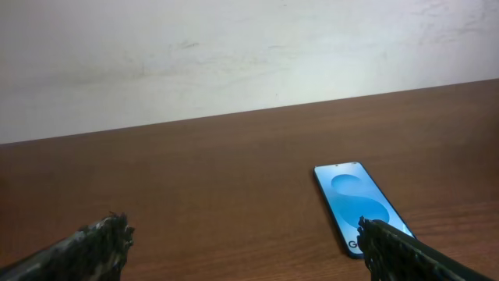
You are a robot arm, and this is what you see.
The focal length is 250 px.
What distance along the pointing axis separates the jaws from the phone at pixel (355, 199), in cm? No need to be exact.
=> About 19cm.
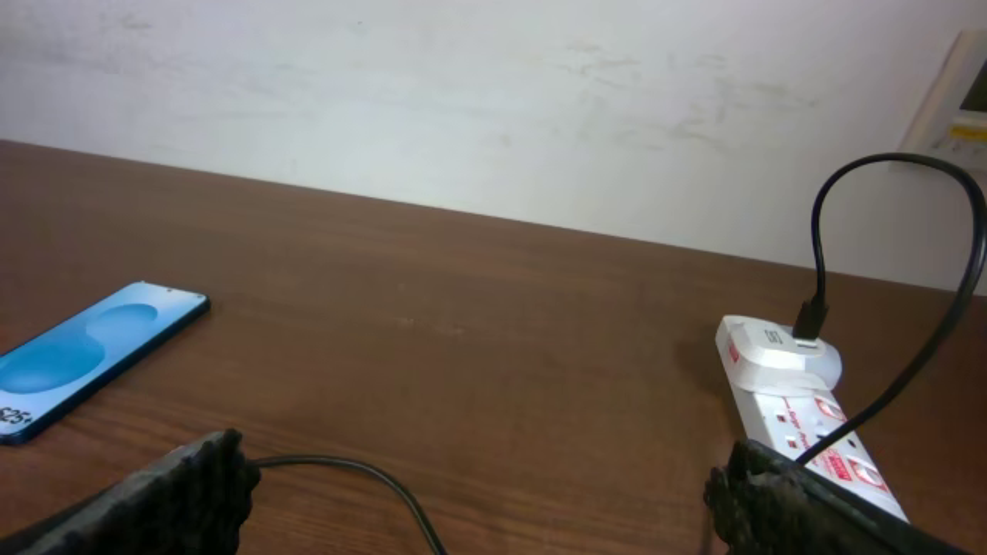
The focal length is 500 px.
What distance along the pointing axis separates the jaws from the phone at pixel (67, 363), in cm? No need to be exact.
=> About 20cm.
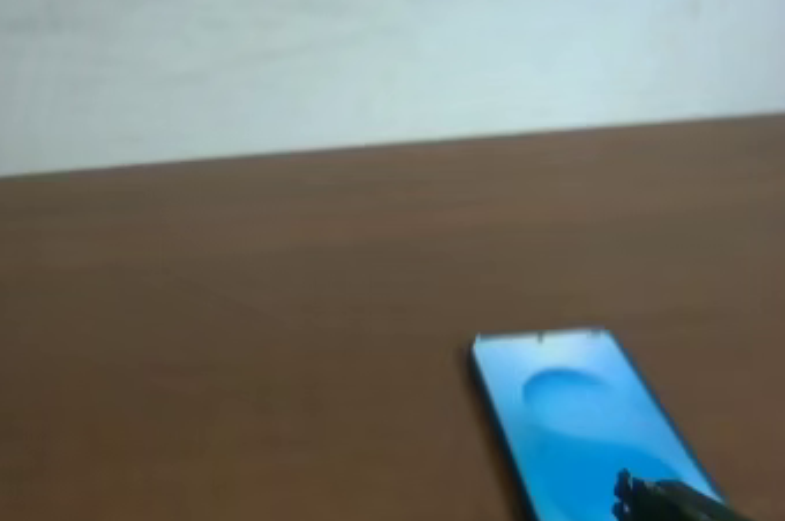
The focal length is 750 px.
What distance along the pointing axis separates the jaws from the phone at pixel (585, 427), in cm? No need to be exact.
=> About 19cm.
